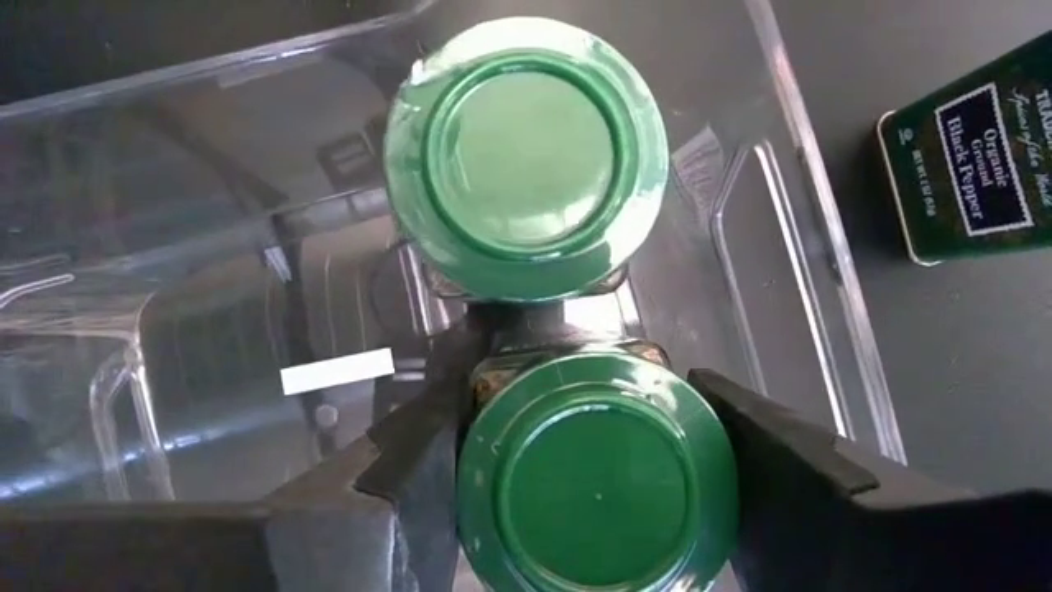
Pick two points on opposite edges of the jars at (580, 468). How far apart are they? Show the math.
Physical span: about 4.4 cm
Endpoints: (457, 468), (735, 468)
Apparent span = 735 - 457 = 278 px
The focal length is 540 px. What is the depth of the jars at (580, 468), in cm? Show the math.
Distance = focal length * physical span / apparent span = 540 * 4.4 / 278 = 8.5 cm
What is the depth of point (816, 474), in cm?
6.3
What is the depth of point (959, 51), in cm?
22.3
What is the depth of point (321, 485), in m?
0.062
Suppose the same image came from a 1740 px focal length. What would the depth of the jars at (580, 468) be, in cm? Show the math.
Distance = focal length * physical span / apparent span = 1740 * 4.4 / 278 = 27.5 cm
